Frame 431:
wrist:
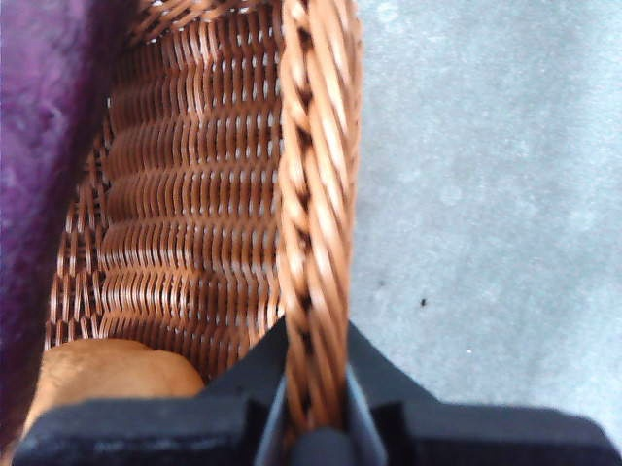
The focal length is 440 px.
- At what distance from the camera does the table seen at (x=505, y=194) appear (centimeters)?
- 22.2 centimeters
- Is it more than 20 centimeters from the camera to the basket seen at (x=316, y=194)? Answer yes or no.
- no
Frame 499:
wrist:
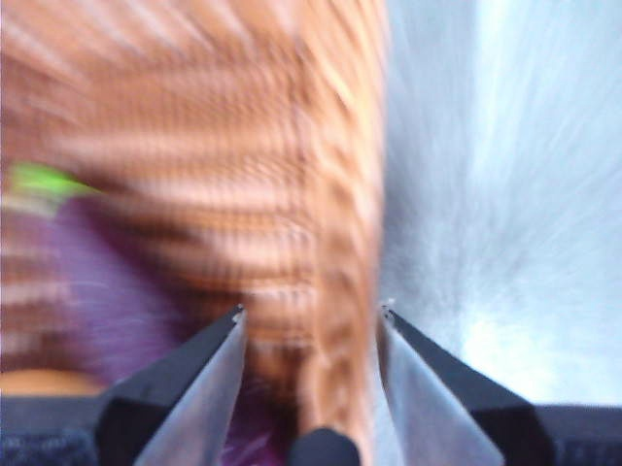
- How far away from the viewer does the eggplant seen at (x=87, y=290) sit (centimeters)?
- 15.9 centimeters
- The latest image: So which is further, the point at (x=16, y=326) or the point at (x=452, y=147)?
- the point at (x=16, y=326)
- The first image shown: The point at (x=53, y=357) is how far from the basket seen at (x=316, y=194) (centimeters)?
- 14.8 centimeters
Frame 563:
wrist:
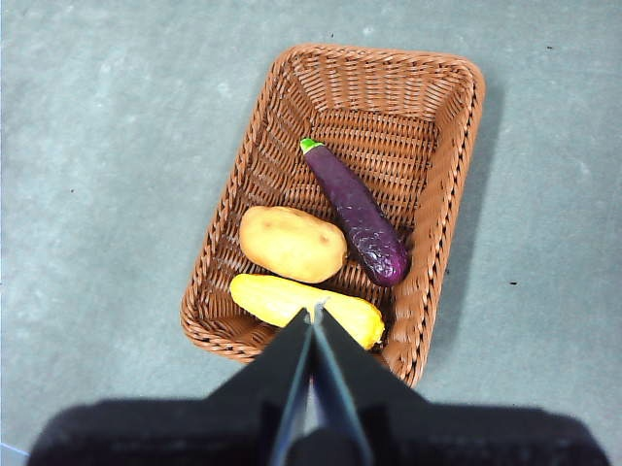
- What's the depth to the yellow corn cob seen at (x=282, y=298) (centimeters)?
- 34.8 centimeters
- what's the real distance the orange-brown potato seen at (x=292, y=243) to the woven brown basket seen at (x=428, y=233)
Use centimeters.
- 10.8 centimeters
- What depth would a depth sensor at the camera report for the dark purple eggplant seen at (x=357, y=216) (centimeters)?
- 36.0 centimeters
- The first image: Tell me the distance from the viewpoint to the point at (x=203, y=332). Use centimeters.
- 19.4 centimeters
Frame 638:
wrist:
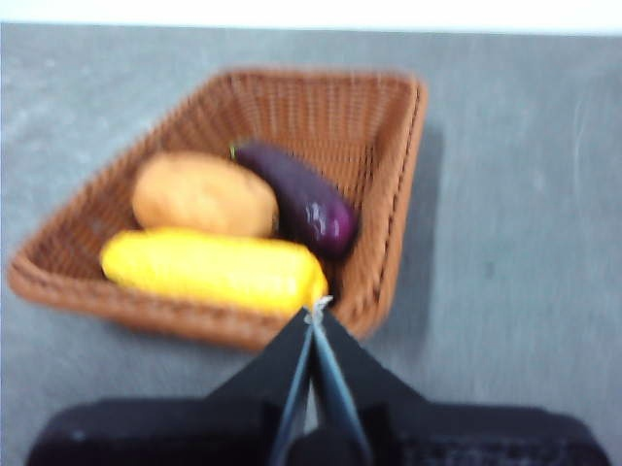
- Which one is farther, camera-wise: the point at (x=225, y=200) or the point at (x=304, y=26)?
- the point at (x=304, y=26)
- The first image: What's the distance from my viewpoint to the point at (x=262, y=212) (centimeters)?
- 18.0 centimeters
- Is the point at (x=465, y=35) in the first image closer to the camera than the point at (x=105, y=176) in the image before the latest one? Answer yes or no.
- yes
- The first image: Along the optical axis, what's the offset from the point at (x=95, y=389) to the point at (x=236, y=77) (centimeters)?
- 3.1 centimeters
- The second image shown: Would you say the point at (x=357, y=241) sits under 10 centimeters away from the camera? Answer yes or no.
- no
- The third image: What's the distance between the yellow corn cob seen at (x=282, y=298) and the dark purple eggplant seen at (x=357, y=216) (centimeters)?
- 9.1 centimeters
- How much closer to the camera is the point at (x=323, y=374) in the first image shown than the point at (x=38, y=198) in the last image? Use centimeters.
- 27.6 centimeters
